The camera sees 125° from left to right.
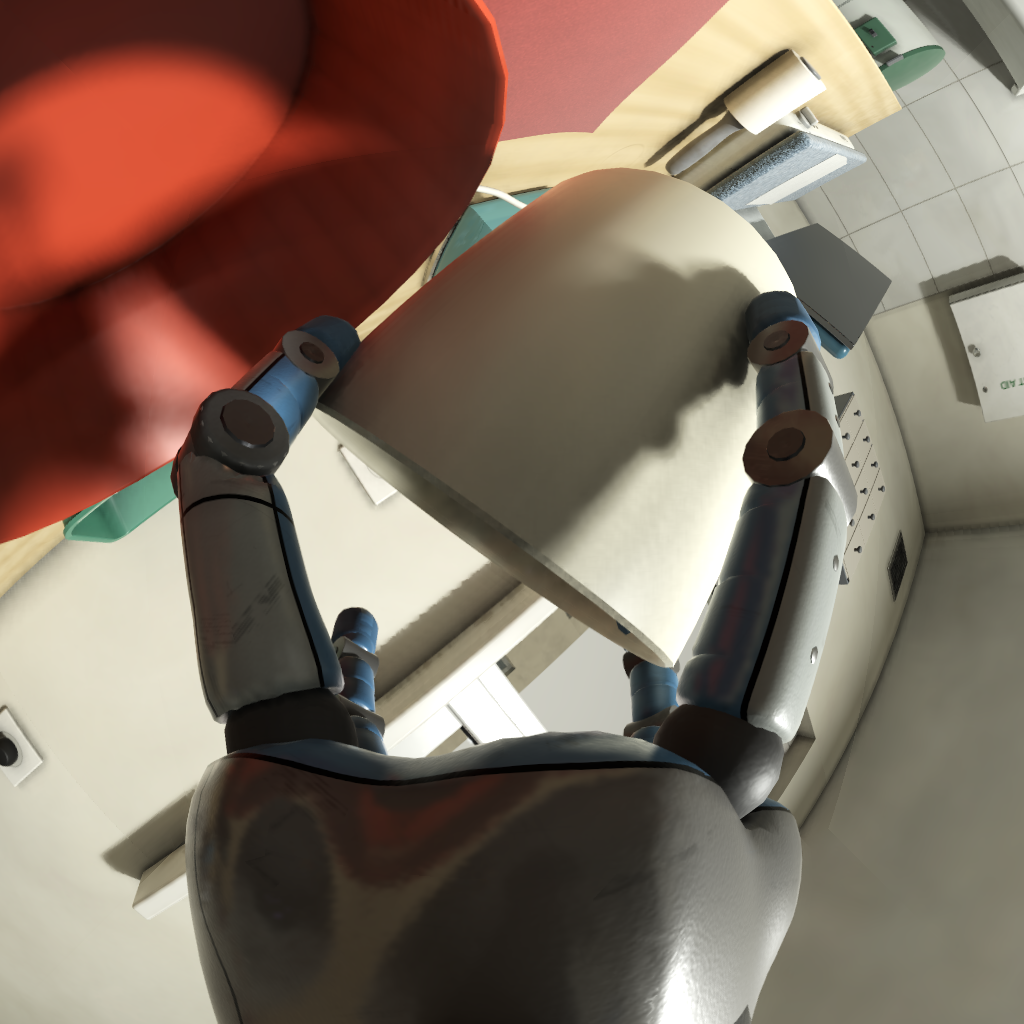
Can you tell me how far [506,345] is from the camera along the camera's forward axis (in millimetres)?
77

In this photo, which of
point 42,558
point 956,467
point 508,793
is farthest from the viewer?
point 956,467

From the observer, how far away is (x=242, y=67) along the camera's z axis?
101mm

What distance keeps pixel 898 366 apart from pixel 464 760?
215.7cm

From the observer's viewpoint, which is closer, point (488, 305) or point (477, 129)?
point (488, 305)

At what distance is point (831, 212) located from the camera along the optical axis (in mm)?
1234

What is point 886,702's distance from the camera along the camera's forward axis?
1.132 meters

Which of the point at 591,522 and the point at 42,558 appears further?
the point at 42,558

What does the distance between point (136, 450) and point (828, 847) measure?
5.240ft

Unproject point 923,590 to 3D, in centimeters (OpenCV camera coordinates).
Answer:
(168.6, 32.2, 137.8)

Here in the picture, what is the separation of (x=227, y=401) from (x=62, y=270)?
0.207m

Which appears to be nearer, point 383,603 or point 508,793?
point 508,793

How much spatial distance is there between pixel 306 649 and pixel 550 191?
0.415ft

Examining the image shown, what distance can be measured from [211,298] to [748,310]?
23.4 cm

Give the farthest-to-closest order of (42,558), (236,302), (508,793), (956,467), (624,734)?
1. (956,467)
2. (42,558)
3. (236,302)
4. (624,734)
5. (508,793)

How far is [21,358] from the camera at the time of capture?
4.68 inches

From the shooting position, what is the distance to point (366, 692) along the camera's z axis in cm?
12.2

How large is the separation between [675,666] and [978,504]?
90.76 inches

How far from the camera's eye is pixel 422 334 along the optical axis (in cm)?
8.2

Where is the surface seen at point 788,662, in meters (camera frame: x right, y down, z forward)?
(0.029, 0.016, 0.042)

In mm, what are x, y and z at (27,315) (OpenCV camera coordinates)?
(-228, -93, 120)

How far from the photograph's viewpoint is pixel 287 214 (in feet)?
0.570

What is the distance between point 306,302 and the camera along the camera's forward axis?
194 mm
